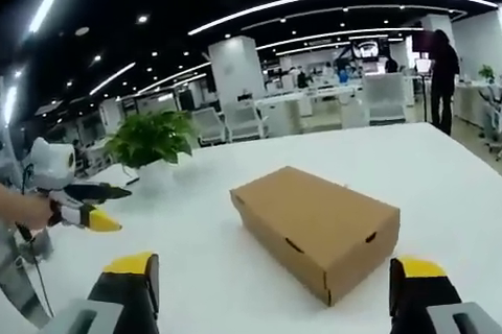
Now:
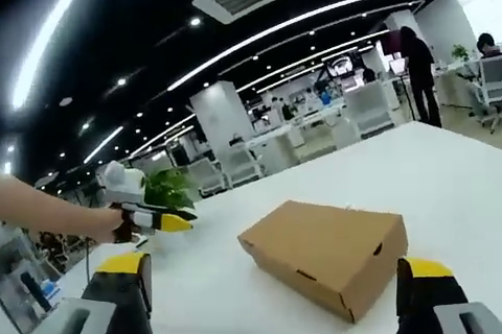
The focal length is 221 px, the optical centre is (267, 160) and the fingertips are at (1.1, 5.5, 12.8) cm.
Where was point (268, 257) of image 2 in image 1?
[257, 218]
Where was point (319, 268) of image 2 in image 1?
[308, 242]
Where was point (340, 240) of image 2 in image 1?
[334, 218]
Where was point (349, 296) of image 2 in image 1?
[332, 277]
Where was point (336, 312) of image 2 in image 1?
[312, 289]
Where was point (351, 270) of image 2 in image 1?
[339, 251]
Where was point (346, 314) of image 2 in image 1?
[324, 294]
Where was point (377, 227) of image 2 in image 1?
[373, 214]
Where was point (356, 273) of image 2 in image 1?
[343, 255]
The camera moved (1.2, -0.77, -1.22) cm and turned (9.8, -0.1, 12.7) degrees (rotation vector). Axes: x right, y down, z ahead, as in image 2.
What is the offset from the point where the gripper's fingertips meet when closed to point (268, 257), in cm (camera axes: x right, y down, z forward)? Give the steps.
Match in image 1: (257, 218)
Lens distortion: small
With the camera's turn undone = (257, 218) rotated by (-9.8, 0.1, -12.7) degrees = (275, 261)
Disparity in x = 275 - 268 = 7 px, too small to triangulate
Estimated depth ≈ 34.5 cm
Right of the camera ≈ 0.2 cm
Down from the camera ≈ 16.3 cm
From the fingertips = (right, down, depth) - fingertips = (0.2, 16.3, 34.5) - (1.1, 5.5, 12.8) = (-0.9, 10.8, 21.7) cm
Is that point where the fingertips would close? no
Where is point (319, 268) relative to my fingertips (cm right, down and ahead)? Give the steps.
Match in image 1: (308, 242)
Lens distortion: too large to triangulate
Estimated depth ≈ 25.7 cm
Right of the camera ≈ 6.8 cm
Down from the camera ≈ 14.1 cm
From the fingertips = (right, down, depth) - fingertips = (6.8, 14.1, 25.7) - (1.1, 5.5, 12.8) = (5.7, 8.6, 12.9) cm
Is that point where the fingertips would close? no
